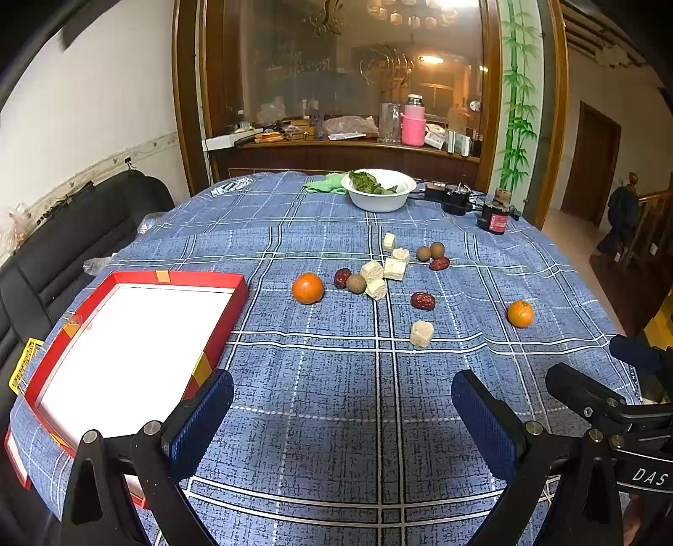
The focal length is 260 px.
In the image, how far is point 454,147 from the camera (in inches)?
26.44

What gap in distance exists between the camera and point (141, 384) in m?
0.191

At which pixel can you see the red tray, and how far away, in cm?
(235,290), 26.5 cm

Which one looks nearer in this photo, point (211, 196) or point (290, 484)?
point (290, 484)

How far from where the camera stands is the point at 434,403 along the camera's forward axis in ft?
0.625

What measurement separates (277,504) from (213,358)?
0.459 ft

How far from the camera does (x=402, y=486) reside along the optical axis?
14.0 centimetres

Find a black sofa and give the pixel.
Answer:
[63, 243]

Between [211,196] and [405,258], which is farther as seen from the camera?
[211,196]

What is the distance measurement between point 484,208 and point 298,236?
359mm

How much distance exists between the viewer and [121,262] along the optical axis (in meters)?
0.361

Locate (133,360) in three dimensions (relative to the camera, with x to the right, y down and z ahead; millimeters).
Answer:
(-221, 67, 211)

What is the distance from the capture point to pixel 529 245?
0.366 metres

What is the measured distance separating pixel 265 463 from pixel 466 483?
0.484 feet

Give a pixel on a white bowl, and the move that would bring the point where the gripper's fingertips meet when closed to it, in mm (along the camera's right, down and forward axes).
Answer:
(378,203), offset (76, -211, 323)

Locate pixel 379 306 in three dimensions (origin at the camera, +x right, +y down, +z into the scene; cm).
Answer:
(4.5, 0.9, 28.1)

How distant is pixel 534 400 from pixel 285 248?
0.375m

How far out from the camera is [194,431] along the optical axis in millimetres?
66

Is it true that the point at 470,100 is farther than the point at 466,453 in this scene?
Yes

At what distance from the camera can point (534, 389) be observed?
7.31 inches

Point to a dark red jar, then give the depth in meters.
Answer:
[496, 218], 0.413 meters
